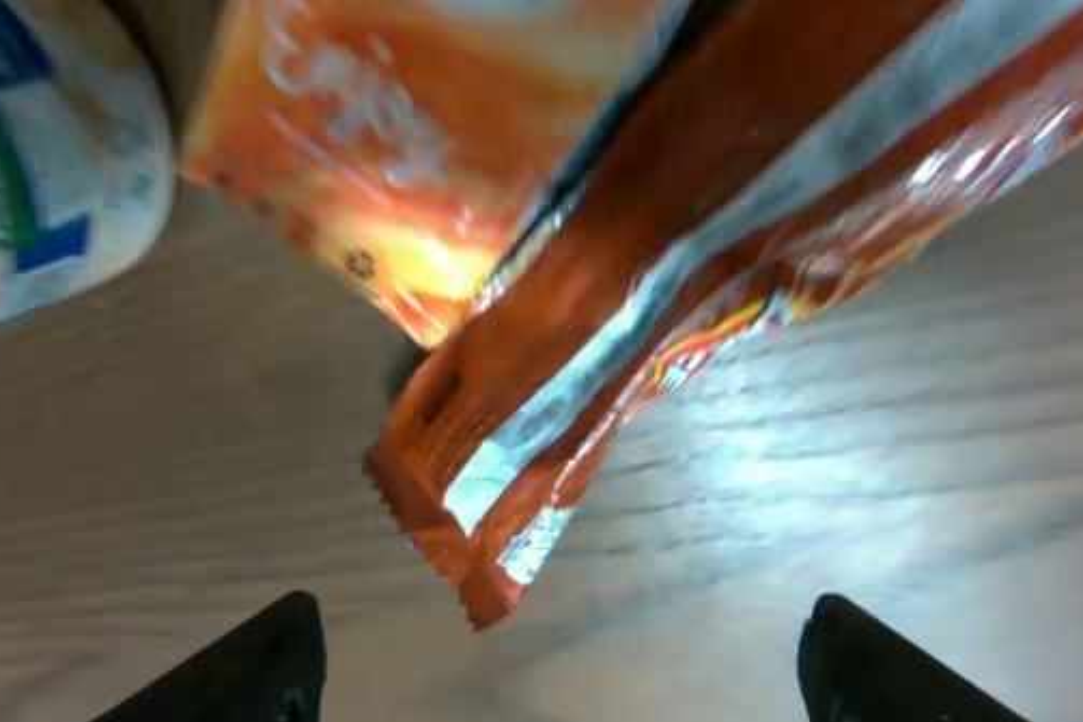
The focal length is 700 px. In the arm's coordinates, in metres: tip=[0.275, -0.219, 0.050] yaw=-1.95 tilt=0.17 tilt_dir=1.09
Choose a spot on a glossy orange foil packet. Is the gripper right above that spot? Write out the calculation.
Glossy orange foil packet: at (855, 115)
Spot straight below the gripper: (585, 488)
Error right in the picture ~ 0.036 m
Error up in the picture ~ 0.065 m
Picture right, in the arm's axes = (cos(yaw), sin(yaw)) = (cos(-1.95), sin(-1.95)) = (-0.370, -0.929)
Picture up, in the arm's axes = (-sin(yaw), cos(yaw)) = (0.929, -0.370)
Move = error right * picture right + error up * picture up = 0.036 * (-0.370, -0.929) + 0.065 * (0.929, -0.370) = (0.047, -0.057) m
Goal = tip + move = (0.275, -0.219) + (0.047, -0.057) = (0.322, -0.276) m
Length of the move = sqrt(0.047**2 + (-0.057)**2) = 0.074 m
Lined up (within 0.02 m)? 0.074 >= 0.02, so no
